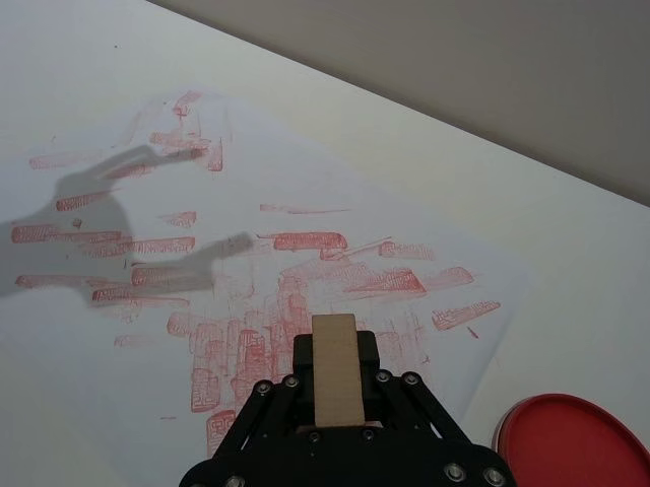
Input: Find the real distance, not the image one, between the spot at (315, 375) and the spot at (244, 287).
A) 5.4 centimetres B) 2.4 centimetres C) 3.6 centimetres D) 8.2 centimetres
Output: D
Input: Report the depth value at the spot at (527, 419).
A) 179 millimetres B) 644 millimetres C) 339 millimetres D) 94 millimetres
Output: A
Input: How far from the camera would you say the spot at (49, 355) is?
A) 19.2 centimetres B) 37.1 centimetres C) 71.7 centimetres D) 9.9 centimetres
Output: A
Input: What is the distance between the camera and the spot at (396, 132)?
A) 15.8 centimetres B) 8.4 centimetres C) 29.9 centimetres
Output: C
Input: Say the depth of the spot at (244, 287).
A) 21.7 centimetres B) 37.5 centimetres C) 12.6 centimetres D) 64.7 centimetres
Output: A
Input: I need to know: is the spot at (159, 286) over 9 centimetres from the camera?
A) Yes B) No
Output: A
